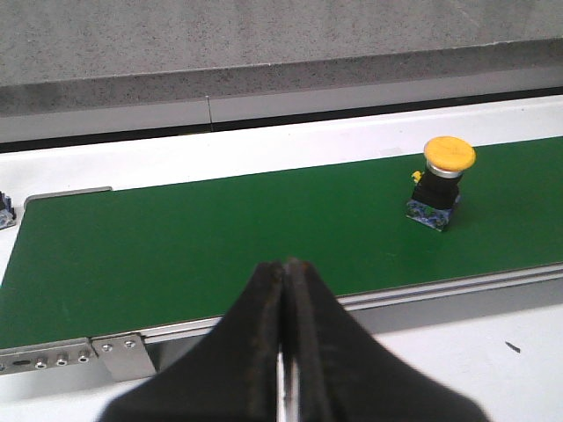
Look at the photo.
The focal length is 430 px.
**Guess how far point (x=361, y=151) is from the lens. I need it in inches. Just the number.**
21.8

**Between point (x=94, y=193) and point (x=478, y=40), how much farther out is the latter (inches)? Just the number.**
5.9

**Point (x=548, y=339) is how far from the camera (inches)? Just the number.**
14.8

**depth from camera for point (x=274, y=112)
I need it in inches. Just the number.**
23.1

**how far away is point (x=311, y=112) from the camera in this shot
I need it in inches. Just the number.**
23.6

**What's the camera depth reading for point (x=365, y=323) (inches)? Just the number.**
15.3

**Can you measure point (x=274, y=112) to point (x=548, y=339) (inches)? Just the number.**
15.7

